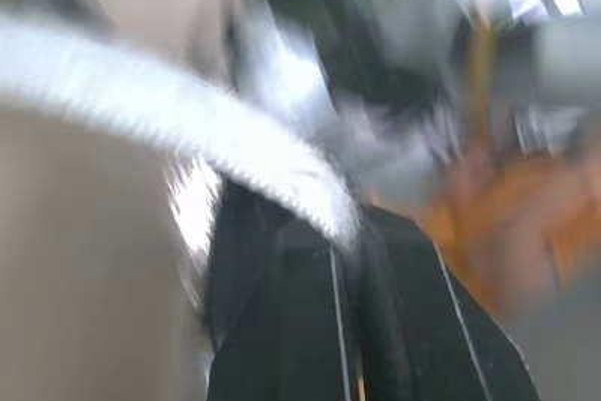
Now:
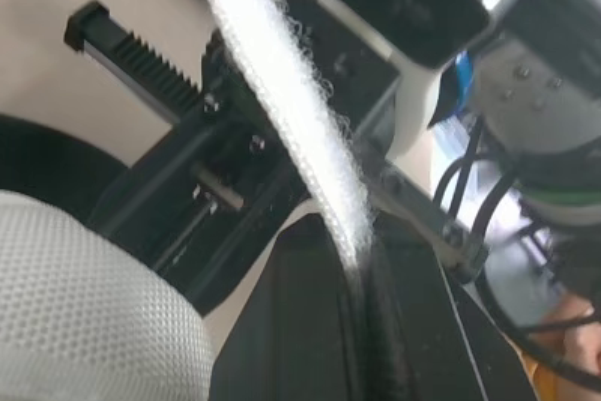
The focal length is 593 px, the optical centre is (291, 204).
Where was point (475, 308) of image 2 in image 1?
on the gripper
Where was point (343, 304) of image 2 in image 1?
on the gripper
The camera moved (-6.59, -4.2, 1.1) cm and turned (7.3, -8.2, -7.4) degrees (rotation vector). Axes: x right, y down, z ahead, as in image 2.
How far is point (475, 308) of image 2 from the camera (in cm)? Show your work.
Same point in image 1: it moves with the camera, so can't triangulate
Depth ≈ 7.0 cm
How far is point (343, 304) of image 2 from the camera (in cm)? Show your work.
Same point in image 1: it moves with the camera, so can't triangulate
Depth ≈ 6.7 cm
